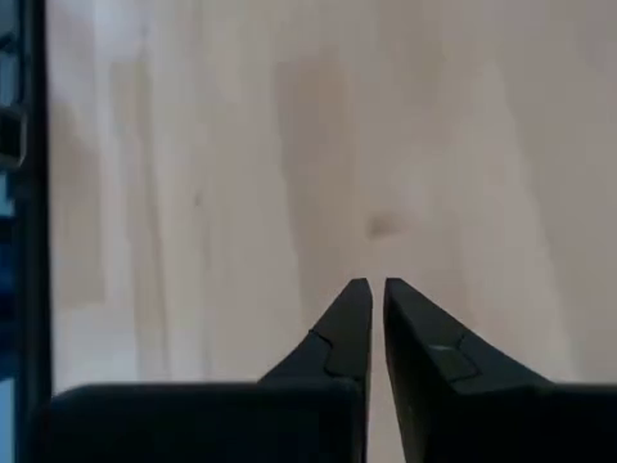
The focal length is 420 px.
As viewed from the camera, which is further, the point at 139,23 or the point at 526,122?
the point at 139,23

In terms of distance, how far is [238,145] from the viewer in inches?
11.22

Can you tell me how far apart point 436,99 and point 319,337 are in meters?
0.22

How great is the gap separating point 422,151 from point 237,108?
129 millimetres

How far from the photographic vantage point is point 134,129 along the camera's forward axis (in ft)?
1.03

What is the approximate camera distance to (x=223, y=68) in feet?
0.98

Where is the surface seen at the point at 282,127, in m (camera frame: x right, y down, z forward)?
(-0.017, -0.068, 0.277)

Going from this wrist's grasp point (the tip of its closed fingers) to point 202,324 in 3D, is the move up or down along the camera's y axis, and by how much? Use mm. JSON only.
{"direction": "down", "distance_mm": 41}

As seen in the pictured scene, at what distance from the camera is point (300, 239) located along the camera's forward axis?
261 mm

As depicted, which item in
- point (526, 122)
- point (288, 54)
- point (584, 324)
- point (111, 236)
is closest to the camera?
point (584, 324)

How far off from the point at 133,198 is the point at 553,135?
0.899ft

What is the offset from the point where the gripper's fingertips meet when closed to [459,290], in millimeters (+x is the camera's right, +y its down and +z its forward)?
(66, 14, 121)

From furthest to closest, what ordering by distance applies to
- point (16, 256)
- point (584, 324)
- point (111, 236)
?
point (16, 256) → point (111, 236) → point (584, 324)

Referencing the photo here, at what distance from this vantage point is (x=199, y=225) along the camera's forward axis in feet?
0.93

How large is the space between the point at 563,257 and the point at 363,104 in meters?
0.15

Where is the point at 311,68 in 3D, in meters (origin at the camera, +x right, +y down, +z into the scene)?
(0.003, -0.107, 0.278)

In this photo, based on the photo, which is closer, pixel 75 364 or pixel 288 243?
pixel 288 243

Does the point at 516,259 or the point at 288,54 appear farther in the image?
the point at 288,54

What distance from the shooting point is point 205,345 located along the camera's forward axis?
0.886ft

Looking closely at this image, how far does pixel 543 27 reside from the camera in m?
0.24

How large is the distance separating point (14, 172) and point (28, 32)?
125 mm

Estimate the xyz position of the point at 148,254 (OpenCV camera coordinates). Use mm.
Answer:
(-108, 15, 293)

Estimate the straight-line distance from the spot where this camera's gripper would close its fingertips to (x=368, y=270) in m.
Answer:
0.14

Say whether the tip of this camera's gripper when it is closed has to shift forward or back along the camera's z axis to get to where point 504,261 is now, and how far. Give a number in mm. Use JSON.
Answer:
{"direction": "forward", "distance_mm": 116}

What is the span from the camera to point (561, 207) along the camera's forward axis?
8.63 inches

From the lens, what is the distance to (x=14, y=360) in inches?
12.23

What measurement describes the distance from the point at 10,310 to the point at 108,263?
0.09 m
